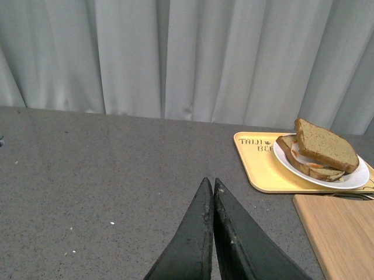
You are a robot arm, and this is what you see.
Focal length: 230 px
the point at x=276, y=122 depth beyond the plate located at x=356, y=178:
22.3cm
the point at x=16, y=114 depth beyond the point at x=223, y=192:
62.2cm
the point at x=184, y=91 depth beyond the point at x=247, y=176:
15.5cm
